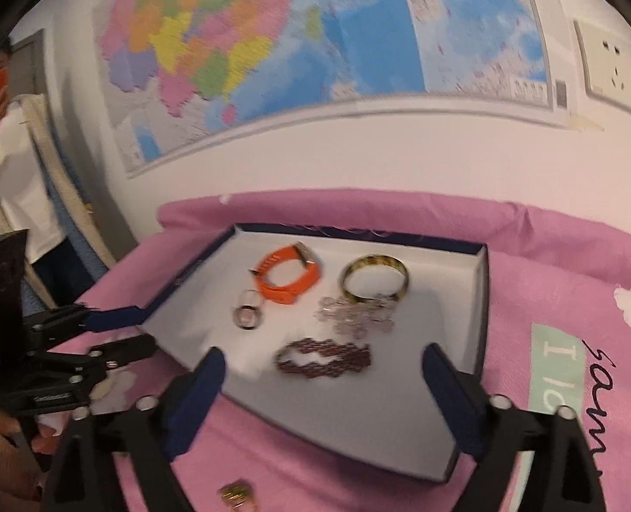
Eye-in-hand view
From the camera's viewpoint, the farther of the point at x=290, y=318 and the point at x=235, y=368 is the point at x=290, y=318.
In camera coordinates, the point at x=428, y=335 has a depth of 172 mm.
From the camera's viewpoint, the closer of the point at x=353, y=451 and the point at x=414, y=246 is the point at x=353, y=451.
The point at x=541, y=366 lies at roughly 120 mm from the camera.
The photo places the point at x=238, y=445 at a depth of 136 mm.
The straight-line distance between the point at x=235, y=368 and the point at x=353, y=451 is 112 mm.
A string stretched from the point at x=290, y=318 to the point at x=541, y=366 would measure 203 mm.
